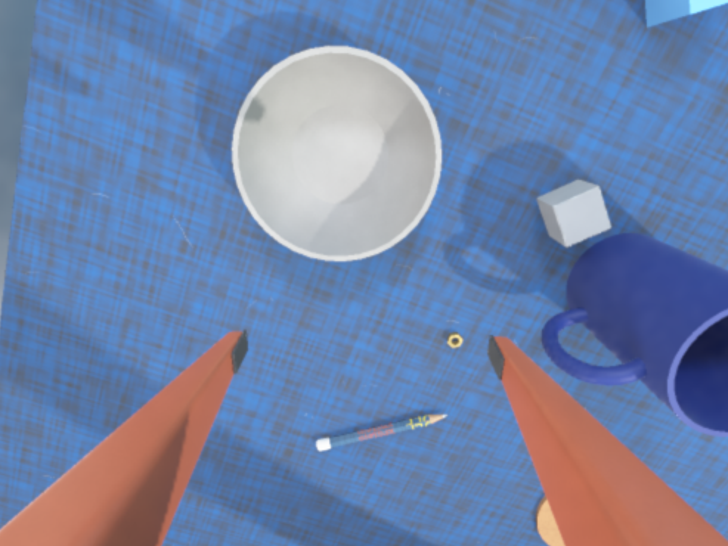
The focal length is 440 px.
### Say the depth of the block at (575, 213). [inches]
10

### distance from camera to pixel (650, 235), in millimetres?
294

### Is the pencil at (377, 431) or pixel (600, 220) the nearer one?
pixel (600, 220)

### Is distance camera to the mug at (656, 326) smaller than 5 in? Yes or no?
no

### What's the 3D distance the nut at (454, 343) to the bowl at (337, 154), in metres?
0.16

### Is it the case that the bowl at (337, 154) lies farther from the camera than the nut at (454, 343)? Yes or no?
no

